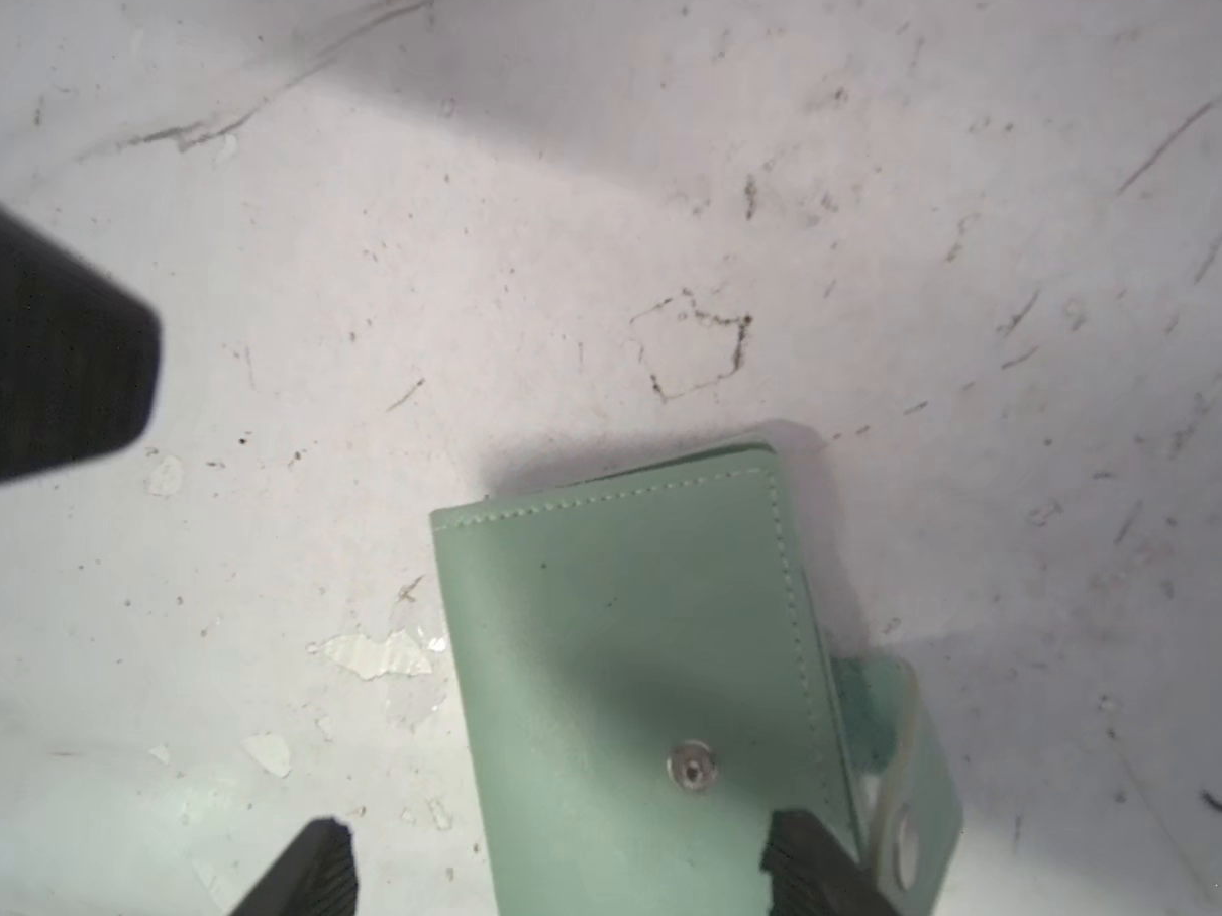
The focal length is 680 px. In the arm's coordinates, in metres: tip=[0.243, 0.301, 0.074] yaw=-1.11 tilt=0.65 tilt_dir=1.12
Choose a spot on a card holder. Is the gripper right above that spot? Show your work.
Card holder: at (622, 673)
Going straight down, the gripper lands at: (630, 771)
Gap right in the image ≈ 0.000 m
Gap up in the image ≈ 0.017 m
Image right, in the arm's axes = (cos(yaw), sin(yaw)) = (cos(-1.11), sin(-1.11)) = (0.445, -0.896)
Image up, in the arm's axes = (-sin(yaw), cos(yaw)) = (0.896, 0.445)
Move = gap right × image right + gap up × image up = 0.000 × (0.445, -0.896) + 0.017 × (0.896, 0.445) = (0.015, 0.008) m
Goal = tip + move = (0.243, 0.301) + (0.015, 0.008) = (0.258, 0.309) m
Distance to move = √(0.015² + 0.008²) = 0.017 m
Lined up (within 0.02 m)? 0.017 < 0.02, so yes
